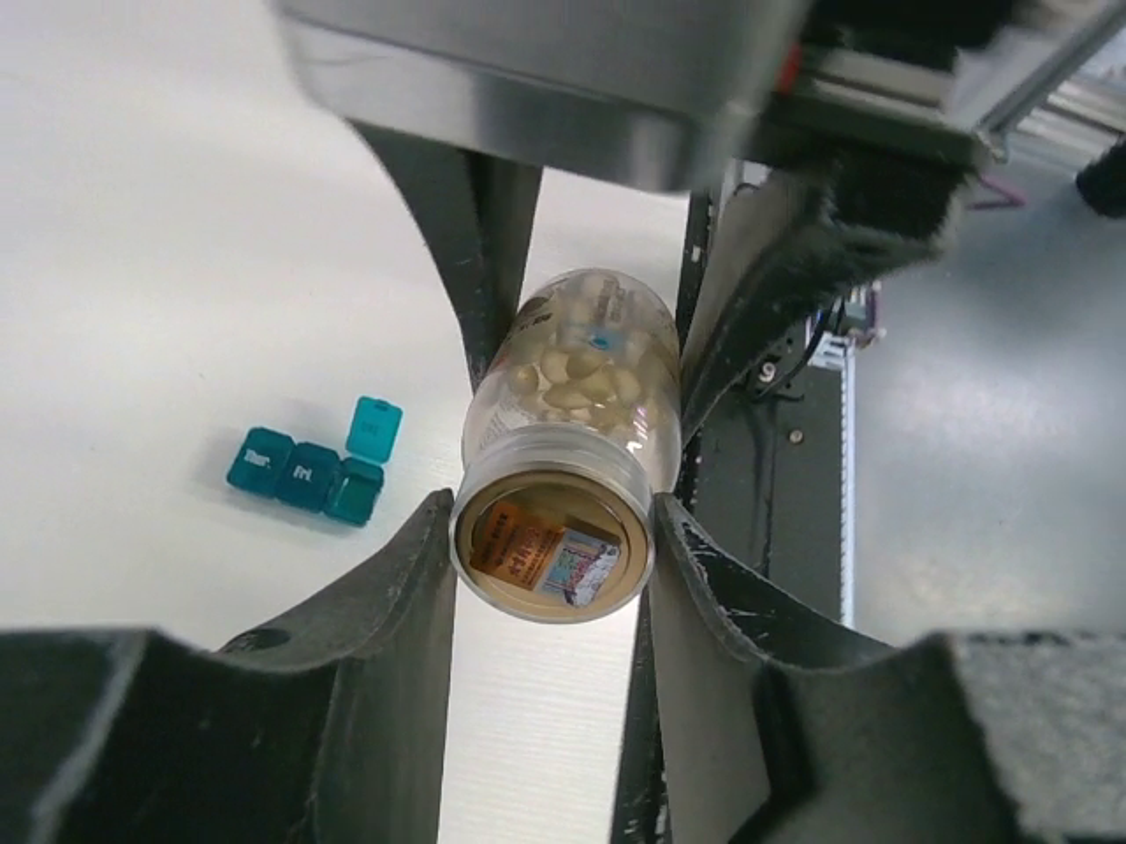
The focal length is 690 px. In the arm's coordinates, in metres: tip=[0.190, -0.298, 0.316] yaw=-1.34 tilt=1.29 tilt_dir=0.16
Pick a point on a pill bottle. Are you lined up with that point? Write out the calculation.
Pill bottle: at (572, 421)
Going straight down, the gripper lands at: (560, 508)
Offset right in the picture ≈ -0.001 m
Offset up in the picture ≈ 0.014 m
Picture right, in the arm's axes = (cos(yaw), sin(yaw)) = (cos(-1.34), sin(-1.34)) = (0.229, -0.973)
Picture up, in the arm's axes = (-sin(yaw), cos(yaw)) = (0.973, 0.229)
Move = offset right * picture right + offset up * picture up = -0.001 * (0.229, -0.973) + 0.014 * (0.973, 0.229) = (0.013, 0.004) m
Goal = tip + move = (0.190, -0.298) + (0.013, 0.004) = (0.203, -0.294) m
Distance to move = sqrt(0.013^2 + 0.004^2) = 0.014 m
Lined up (within 0.02 m)? 0.014 < 0.02, so yes
